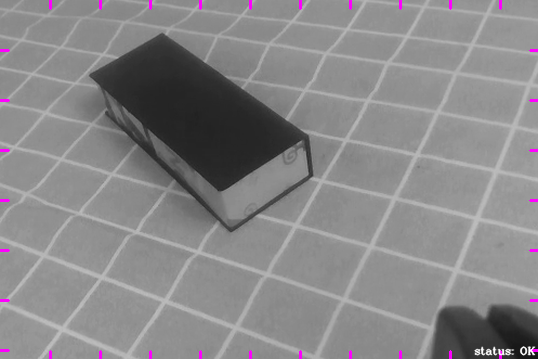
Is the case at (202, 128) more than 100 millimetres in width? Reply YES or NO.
NO
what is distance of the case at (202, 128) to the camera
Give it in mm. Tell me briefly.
The camera is 430 millimetres from the case at (202, 128).
